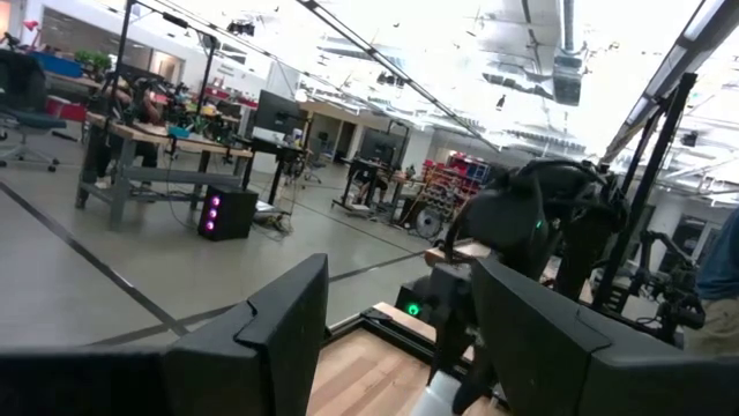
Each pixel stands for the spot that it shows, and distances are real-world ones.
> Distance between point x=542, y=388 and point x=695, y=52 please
309 cm.
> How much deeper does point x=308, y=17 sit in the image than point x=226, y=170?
120 cm.
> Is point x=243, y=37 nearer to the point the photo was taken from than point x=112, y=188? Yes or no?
No.
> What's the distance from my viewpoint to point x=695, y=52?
226 cm.
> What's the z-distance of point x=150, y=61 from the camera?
484 cm.
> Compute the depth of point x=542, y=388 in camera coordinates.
7 cm.
